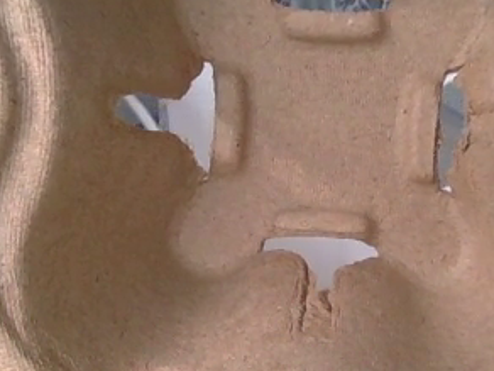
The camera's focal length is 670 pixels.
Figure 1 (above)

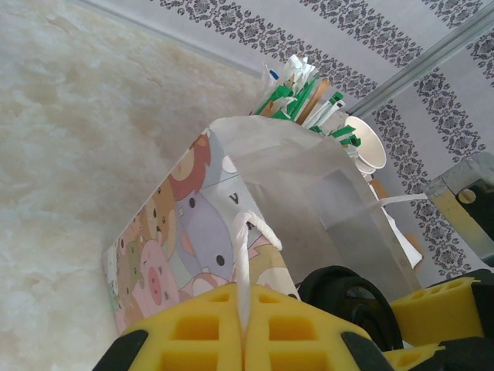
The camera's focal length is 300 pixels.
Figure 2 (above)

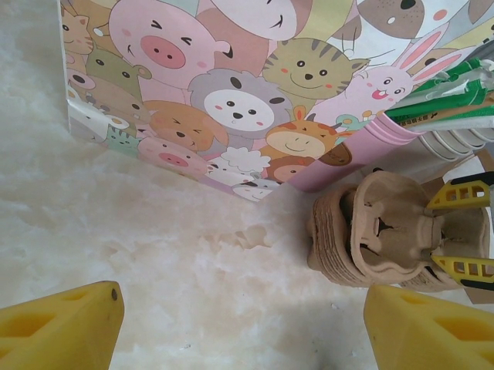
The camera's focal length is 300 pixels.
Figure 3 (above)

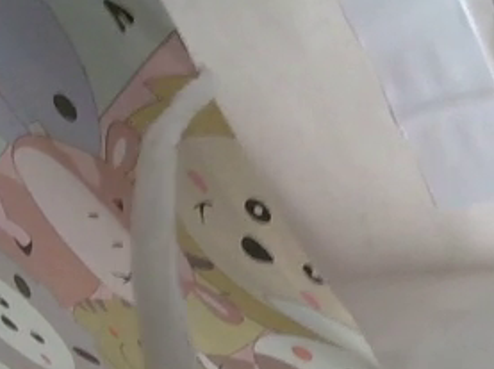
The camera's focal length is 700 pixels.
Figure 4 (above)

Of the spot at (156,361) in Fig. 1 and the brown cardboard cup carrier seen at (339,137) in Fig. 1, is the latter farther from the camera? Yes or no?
Yes
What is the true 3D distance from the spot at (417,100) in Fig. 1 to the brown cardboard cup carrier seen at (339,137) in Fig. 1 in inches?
About 0.6 inches
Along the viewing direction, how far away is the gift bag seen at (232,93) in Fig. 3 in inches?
About 7.8 inches
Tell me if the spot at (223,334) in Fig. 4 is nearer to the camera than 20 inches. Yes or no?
Yes
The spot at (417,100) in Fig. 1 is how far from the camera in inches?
About 4.8 inches
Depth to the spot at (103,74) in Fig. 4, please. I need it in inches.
About 5.1 inches
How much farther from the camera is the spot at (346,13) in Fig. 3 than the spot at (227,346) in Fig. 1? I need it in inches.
1.7 inches
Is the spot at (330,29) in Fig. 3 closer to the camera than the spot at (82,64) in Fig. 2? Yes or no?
Yes
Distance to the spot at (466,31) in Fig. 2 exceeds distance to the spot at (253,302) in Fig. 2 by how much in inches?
About 25.1 inches
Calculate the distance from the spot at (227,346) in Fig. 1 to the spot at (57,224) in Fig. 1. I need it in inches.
About 1.2 inches
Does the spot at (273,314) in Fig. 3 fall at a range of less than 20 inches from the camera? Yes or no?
Yes
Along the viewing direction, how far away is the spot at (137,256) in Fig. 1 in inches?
About 4.4 inches
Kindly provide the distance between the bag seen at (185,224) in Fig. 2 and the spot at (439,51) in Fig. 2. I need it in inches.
About 33.9 inches
